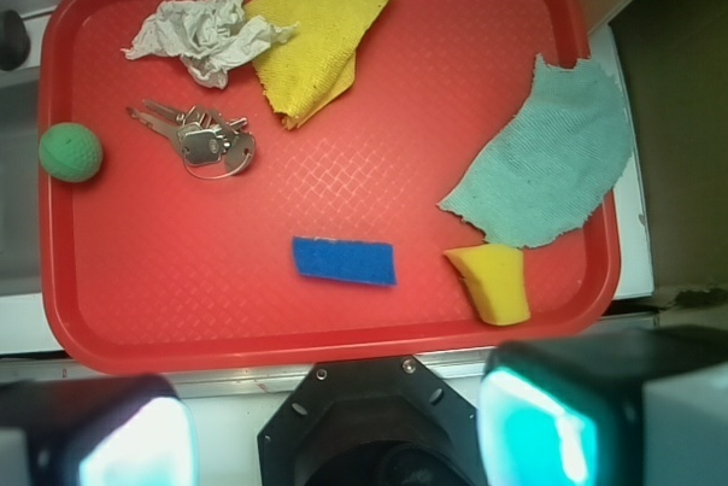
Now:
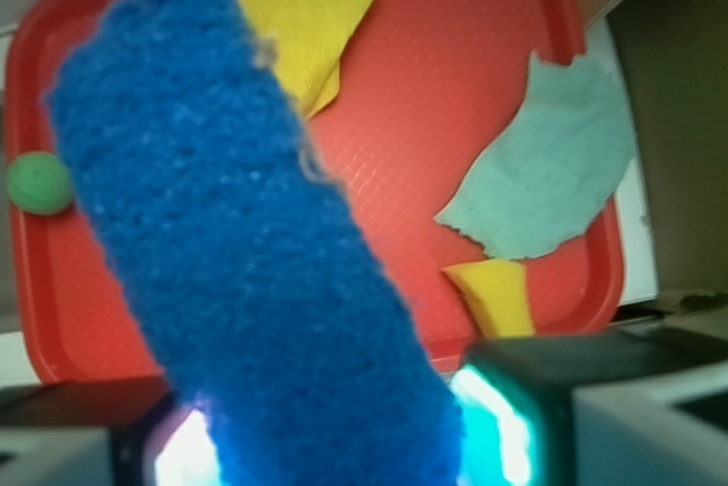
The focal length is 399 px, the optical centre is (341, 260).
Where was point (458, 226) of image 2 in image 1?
[461, 212]
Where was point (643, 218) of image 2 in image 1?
[640, 217]
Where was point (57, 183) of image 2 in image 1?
[86, 153]
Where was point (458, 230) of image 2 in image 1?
[461, 217]
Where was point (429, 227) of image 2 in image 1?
[433, 212]
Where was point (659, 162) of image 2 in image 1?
[657, 162]
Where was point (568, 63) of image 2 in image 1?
[572, 65]
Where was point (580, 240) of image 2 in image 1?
[578, 233]
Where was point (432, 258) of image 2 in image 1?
[434, 242]
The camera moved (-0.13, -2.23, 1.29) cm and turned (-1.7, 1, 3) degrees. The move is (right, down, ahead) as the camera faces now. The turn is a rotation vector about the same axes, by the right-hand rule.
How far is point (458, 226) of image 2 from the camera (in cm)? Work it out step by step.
Match in image 1: (461, 212)
Lens distortion: small
Without the rotation = (461, 212) rotated by (1.7, -1, -3) degrees = (451, 194)
Parallax in y = 194 - 226 = -32 px
Pixels from centre = 194 - 260 = -66 px
Depth = (focal length · move down - pixels from centre · move ahead) / parallax = (399 · (-2.23) - (-66) · 1.29) / (-32) = (-889.77 - (-85.14)) / (-32) = -804.63 / (-32) = 25.1 cm
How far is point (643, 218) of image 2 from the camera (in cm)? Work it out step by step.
Match in image 1: (640, 217)
Lens distortion: too large to triangulate
Estimated depth ≈ 27.8 cm
